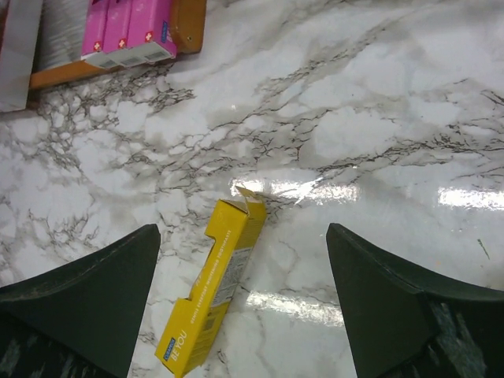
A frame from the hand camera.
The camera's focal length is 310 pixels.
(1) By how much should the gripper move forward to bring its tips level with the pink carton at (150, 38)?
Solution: Around 216 millimetres to go.
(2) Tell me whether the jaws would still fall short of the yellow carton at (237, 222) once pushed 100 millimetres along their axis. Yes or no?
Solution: No.
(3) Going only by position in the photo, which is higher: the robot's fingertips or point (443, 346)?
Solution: The robot's fingertips are higher in the photo.
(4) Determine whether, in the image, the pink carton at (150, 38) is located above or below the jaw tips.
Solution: The pink carton at (150, 38) appears above the jaw tips in the image.
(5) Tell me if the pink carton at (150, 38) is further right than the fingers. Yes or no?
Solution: No.
